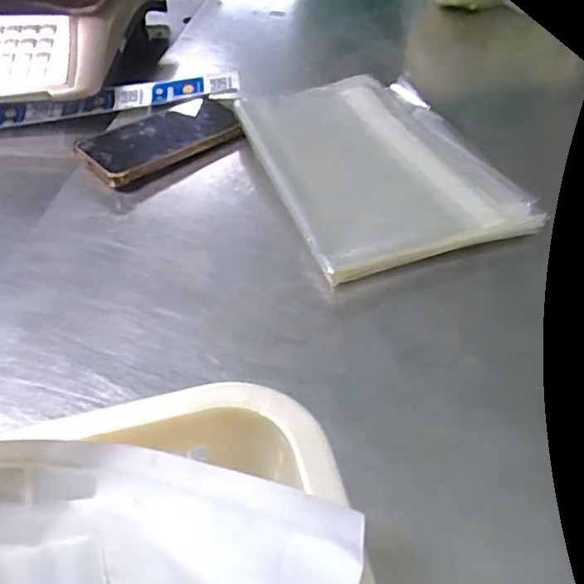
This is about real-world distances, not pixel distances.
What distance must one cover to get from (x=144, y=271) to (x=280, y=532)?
0.295m

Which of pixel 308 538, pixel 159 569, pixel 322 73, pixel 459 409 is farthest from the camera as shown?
pixel 322 73

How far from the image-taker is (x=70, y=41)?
64.9 centimetres

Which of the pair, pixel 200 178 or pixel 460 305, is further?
pixel 200 178

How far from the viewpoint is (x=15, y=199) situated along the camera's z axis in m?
0.573

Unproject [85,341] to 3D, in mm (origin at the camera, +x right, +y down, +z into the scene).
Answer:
(-141, 34, 408)

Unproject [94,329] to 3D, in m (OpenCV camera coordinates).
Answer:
(-0.137, 0.026, 0.415)

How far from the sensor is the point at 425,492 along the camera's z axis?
0.321 metres

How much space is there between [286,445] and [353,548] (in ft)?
0.191

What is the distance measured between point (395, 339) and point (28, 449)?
0.786 feet

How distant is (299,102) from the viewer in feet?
2.030

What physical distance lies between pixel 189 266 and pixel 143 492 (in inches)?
9.92

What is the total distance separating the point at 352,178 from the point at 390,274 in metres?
0.120

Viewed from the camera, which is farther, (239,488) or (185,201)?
(185,201)

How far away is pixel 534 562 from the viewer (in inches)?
11.42

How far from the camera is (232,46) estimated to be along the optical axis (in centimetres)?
80.4

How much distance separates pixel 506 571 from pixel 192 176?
1.311 ft

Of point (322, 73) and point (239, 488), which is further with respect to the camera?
point (322, 73)

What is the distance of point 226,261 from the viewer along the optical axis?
1.533 feet

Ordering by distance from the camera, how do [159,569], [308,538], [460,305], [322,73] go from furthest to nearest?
[322,73] > [460,305] > [159,569] > [308,538]

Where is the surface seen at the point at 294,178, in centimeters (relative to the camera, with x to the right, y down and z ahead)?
(0.3, -10.1, 53.5)

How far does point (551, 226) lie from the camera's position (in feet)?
1.550

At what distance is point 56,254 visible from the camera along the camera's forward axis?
0.476m
